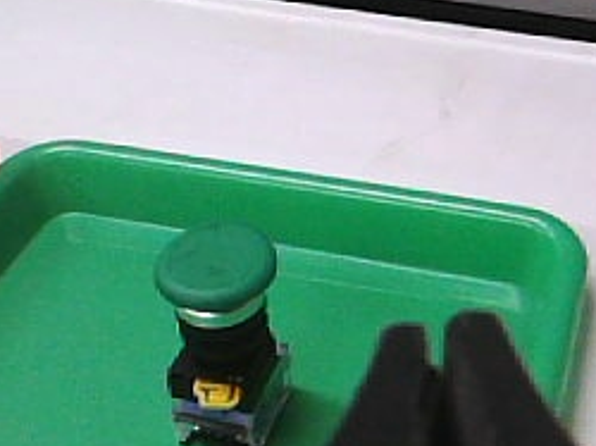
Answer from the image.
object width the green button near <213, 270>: 4 cm
